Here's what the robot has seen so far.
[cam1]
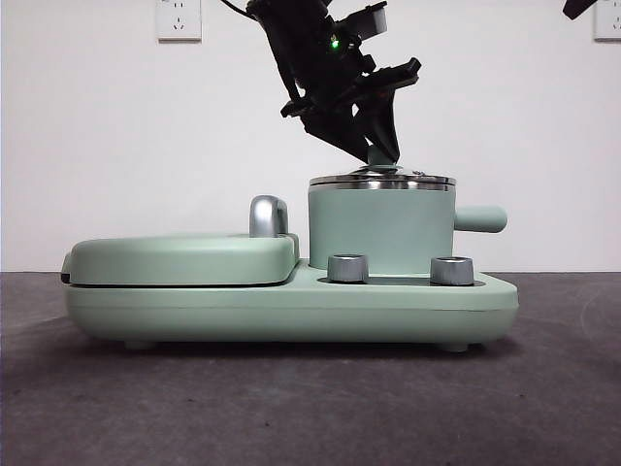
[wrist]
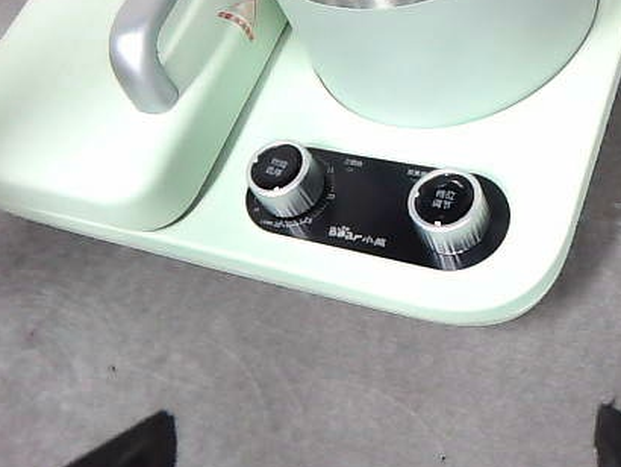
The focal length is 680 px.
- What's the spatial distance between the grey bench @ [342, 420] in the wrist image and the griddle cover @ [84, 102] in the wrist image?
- 22.0 cm
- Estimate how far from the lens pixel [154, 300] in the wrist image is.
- 41.9 cm
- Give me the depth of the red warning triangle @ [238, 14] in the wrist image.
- 38.1 cm
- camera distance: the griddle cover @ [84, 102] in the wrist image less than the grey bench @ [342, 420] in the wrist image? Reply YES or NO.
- NO
